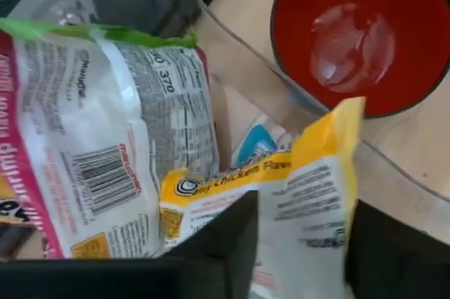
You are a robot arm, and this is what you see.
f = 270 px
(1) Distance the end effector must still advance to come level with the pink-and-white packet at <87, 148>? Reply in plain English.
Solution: About 0.018m, forward only.
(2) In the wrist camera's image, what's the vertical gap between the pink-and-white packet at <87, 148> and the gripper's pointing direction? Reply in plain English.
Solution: 0.015m up relative to the gripper axis.
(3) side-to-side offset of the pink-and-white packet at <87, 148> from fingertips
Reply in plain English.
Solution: Around 0.091m to the left.
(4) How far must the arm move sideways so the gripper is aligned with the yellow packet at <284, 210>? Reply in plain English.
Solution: Should be 0.003m to the left.
